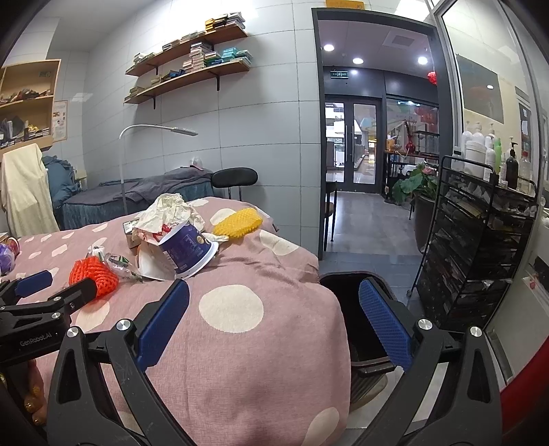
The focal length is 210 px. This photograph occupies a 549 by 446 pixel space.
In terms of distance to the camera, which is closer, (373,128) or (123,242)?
(123,242)

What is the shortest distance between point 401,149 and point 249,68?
3669mm

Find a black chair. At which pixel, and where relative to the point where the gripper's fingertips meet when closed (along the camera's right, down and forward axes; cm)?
[234,178], offset (-28.1, -33.3, 127.0)

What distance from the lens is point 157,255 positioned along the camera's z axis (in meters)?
0.312

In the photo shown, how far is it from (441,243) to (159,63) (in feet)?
7.998

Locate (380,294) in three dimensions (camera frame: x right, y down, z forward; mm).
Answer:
(51, 36, 90)

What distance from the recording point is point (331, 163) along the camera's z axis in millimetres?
4291

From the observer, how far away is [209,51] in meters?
1.140

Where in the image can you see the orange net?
(90, 274)

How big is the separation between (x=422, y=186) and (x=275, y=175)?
1.575 m

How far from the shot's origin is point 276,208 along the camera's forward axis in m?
1.531

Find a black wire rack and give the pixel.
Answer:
(480, 247)

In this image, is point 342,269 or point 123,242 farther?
point 342,269

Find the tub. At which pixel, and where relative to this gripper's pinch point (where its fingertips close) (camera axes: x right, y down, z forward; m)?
(187, 247), offset (-0.126, -0.001, 0.149)

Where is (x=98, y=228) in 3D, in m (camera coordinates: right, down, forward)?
(-0.626, 0.022, 0.549)

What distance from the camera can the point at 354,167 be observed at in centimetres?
418.5

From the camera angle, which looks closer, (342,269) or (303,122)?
(303,122)

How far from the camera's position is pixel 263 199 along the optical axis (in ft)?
5.017

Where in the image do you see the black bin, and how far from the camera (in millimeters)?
(353,308), 581 millimeters

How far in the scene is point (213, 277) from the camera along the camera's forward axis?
263 mm

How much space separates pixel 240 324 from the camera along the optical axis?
189 mm

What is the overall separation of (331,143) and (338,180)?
814mm
